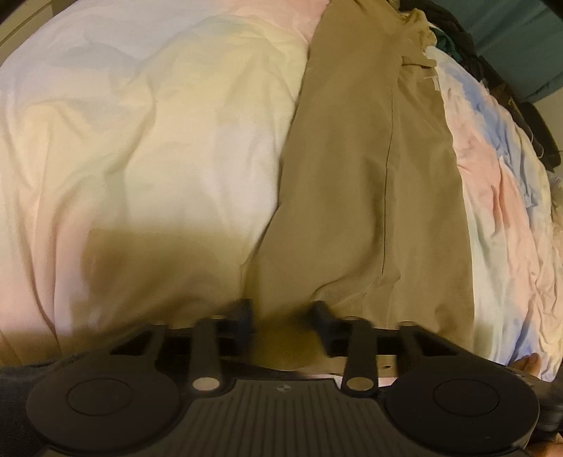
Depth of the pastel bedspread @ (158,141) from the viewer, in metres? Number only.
0.152
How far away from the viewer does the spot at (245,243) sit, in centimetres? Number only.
16.7
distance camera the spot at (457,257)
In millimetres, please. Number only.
207
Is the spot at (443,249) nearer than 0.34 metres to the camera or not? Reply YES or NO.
YES
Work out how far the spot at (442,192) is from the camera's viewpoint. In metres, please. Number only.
0.223
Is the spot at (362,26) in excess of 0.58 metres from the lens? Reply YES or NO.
NO
